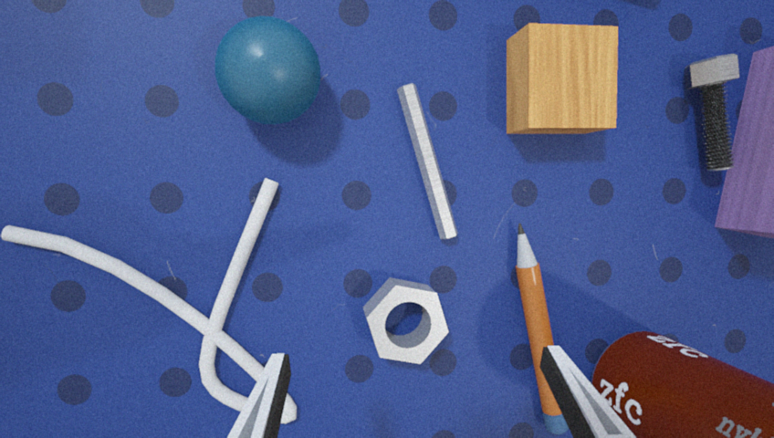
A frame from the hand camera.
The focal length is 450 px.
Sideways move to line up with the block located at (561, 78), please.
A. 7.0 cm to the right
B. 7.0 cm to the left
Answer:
A
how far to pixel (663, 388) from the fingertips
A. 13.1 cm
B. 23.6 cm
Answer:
A
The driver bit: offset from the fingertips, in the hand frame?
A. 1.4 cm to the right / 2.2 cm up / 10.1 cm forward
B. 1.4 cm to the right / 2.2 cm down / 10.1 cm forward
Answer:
A
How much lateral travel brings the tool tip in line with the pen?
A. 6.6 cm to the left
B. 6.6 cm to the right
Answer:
B
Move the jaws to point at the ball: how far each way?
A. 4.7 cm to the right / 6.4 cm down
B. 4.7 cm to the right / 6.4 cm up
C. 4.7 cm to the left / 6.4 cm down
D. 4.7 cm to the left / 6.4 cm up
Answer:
D
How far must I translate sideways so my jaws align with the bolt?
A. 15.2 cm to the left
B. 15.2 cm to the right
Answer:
B
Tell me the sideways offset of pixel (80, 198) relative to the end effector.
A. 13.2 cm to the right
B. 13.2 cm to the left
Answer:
B
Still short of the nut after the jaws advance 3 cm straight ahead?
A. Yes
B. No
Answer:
A
